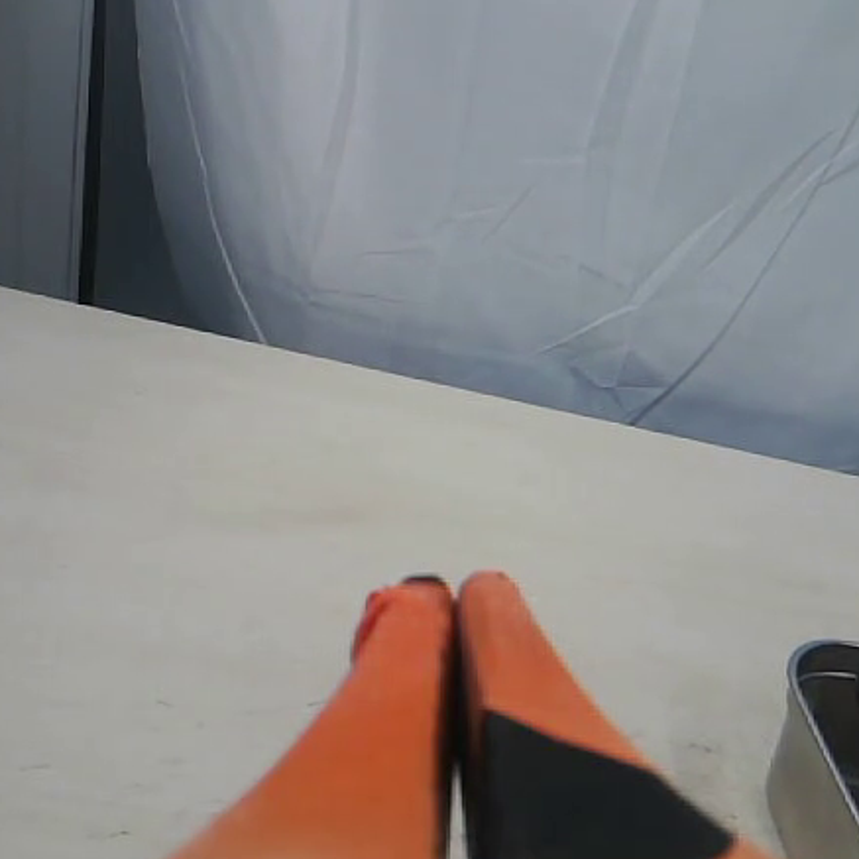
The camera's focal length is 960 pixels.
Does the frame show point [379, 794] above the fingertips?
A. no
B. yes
A.
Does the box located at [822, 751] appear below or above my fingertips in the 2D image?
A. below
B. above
A.
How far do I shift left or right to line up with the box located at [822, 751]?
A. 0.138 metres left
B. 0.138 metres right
B.
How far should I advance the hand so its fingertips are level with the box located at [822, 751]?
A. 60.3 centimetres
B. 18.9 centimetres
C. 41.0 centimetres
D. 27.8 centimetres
B.
